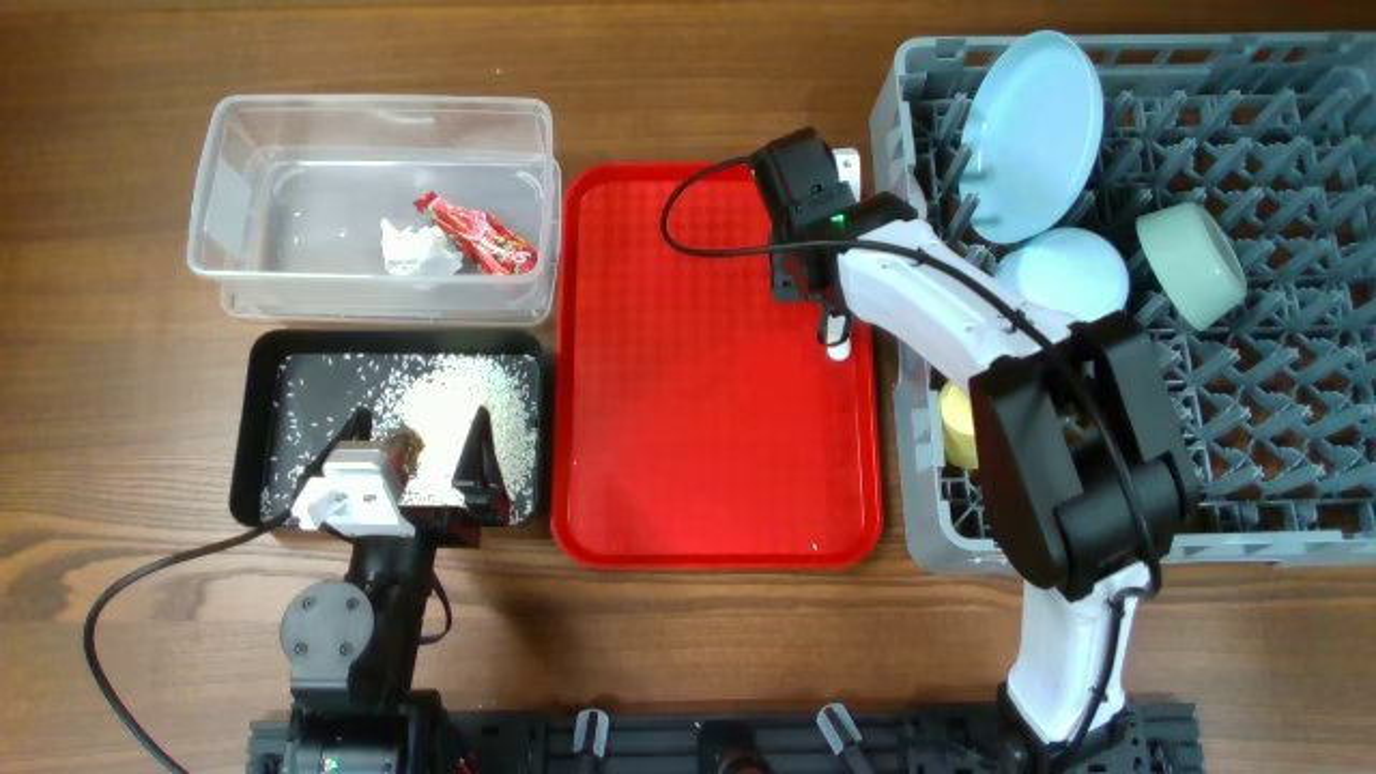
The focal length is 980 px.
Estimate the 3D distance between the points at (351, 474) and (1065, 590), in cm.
51.9
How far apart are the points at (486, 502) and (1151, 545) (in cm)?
43.0
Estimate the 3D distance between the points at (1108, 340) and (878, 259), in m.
0.169
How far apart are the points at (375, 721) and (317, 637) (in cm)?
9.3
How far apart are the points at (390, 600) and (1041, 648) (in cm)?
42.9
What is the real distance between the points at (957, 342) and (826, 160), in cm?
23.3
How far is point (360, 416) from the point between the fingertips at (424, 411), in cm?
4.9
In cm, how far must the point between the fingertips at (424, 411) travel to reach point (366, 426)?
5.0
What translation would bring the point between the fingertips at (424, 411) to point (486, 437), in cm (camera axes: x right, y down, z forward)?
5.1, 1.9, -1.3
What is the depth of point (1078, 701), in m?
0.636
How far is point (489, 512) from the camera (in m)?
0.715
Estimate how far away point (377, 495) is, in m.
0.693
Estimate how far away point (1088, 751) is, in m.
0.687
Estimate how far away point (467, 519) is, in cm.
72.7
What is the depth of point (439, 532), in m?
0.696
